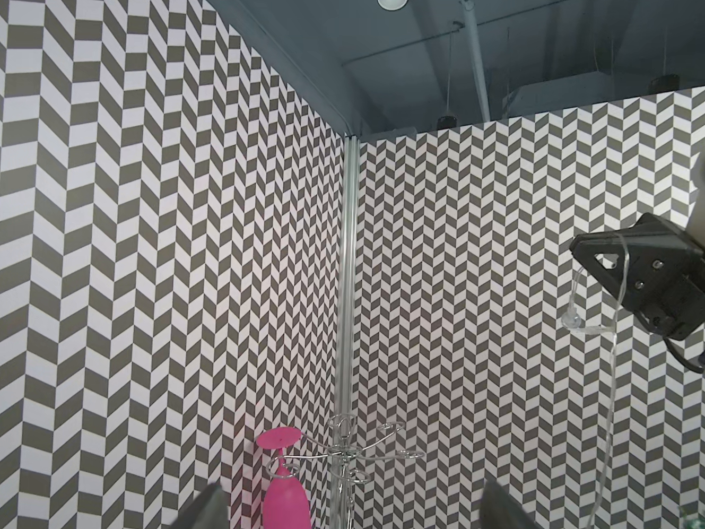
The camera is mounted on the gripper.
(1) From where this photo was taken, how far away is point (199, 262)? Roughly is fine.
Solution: 48 cm.
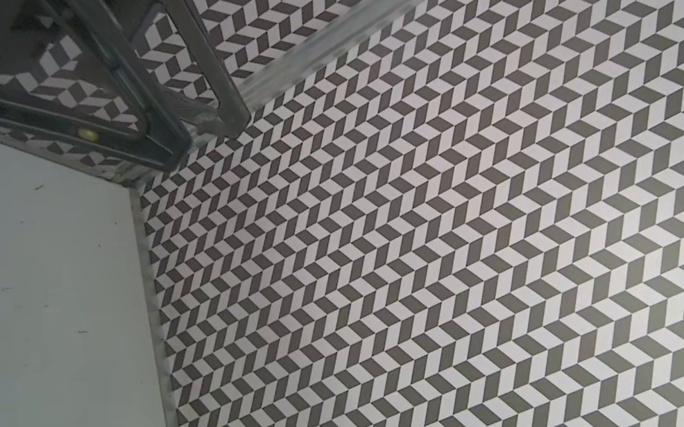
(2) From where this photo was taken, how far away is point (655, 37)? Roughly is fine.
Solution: 51 cm.
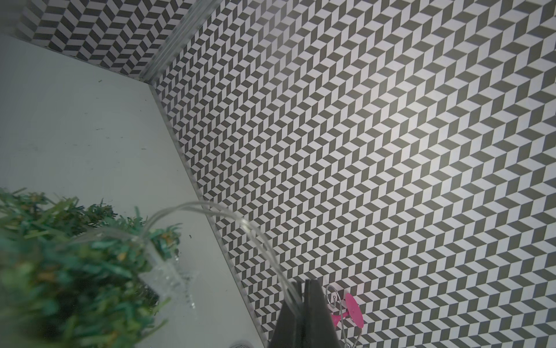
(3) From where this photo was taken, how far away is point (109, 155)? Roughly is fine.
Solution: 48 cm.
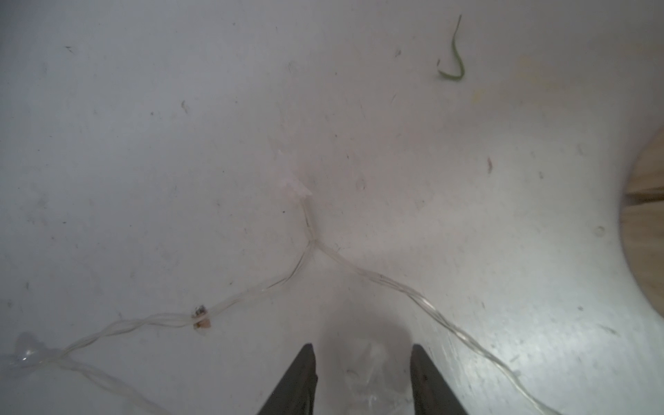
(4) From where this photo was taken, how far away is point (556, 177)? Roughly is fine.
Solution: 9 cm.
